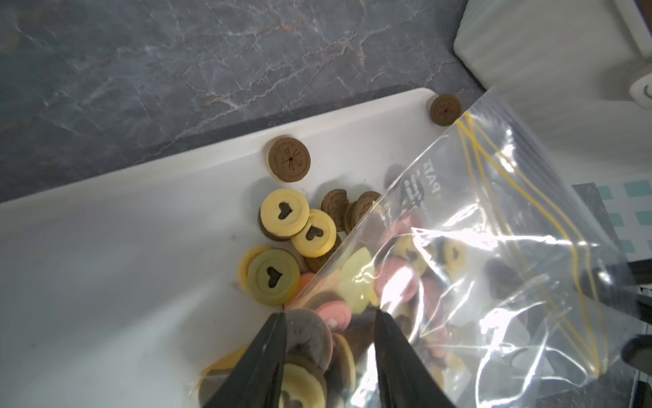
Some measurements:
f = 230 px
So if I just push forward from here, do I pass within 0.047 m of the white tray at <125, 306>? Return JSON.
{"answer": false}
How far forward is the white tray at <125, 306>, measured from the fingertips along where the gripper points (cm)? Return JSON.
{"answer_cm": 2.0}
